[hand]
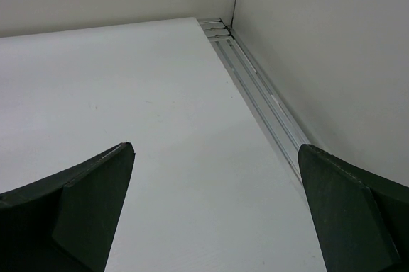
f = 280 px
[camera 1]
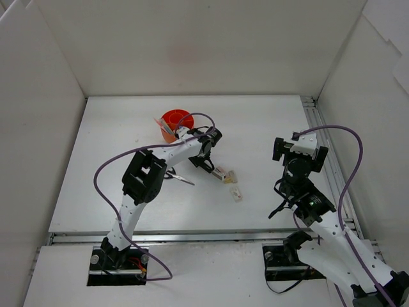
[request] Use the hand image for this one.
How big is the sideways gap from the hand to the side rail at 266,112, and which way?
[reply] 10.2cm to the right
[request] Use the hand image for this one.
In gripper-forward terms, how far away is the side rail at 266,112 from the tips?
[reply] 28.2cm
